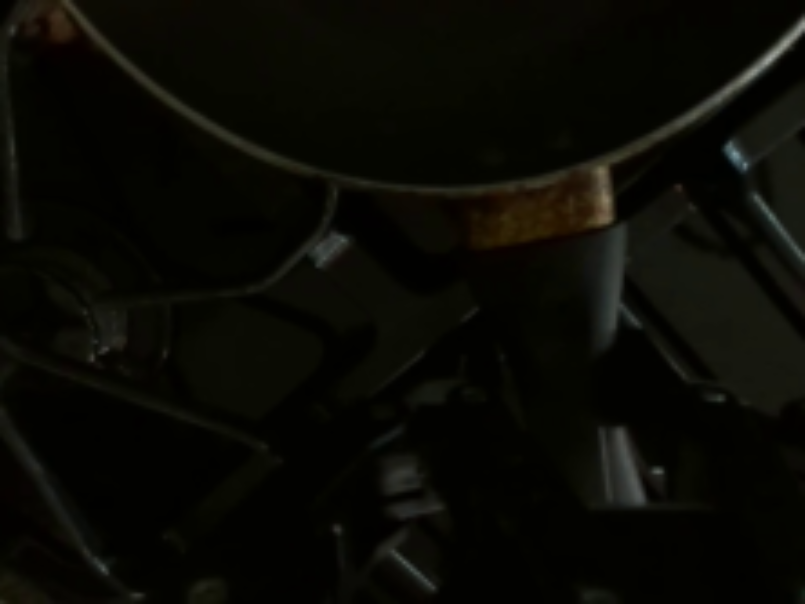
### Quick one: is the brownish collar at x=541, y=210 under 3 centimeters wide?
yes

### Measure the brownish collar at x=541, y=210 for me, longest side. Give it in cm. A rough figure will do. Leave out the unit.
4

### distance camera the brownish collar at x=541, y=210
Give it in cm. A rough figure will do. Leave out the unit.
15

